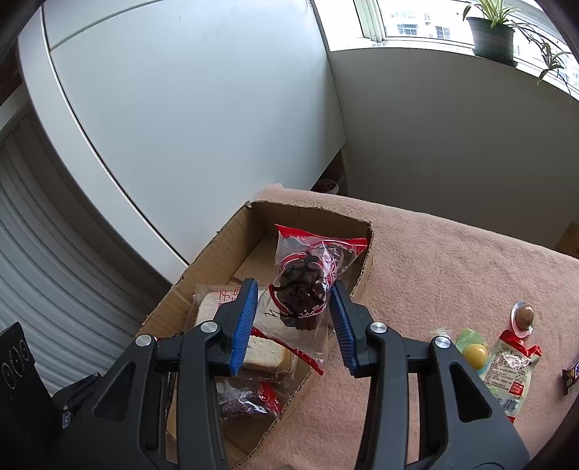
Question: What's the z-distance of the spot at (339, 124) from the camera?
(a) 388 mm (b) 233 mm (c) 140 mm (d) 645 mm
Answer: d

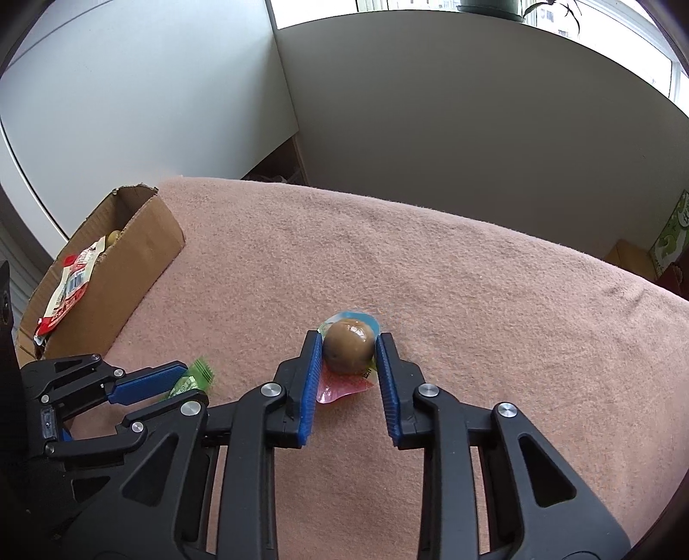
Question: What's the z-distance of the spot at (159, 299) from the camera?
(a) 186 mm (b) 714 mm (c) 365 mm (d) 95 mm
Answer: a

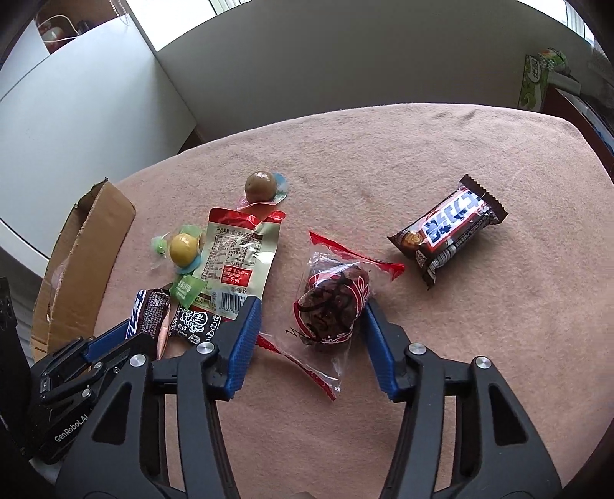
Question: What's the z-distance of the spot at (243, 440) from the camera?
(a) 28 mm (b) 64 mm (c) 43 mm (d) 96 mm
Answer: d

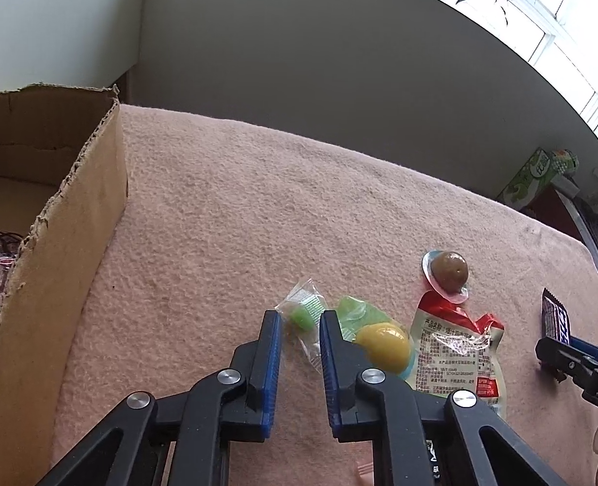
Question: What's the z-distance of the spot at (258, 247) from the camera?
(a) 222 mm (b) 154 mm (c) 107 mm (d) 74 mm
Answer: b

